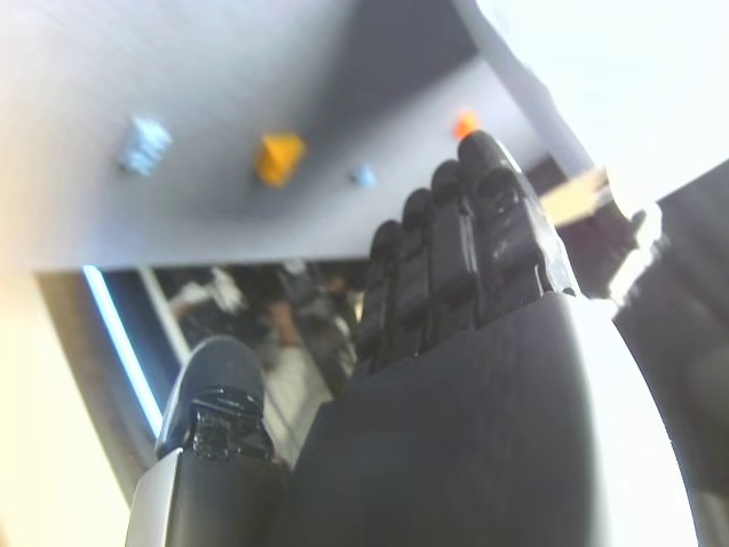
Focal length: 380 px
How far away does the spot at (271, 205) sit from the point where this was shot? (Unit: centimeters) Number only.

39.6

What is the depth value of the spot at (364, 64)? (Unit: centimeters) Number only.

27.8

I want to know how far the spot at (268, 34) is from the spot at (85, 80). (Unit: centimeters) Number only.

9.6

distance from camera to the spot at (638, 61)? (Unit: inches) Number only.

5.3

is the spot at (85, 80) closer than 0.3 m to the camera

Yes

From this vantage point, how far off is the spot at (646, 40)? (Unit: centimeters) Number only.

13.3

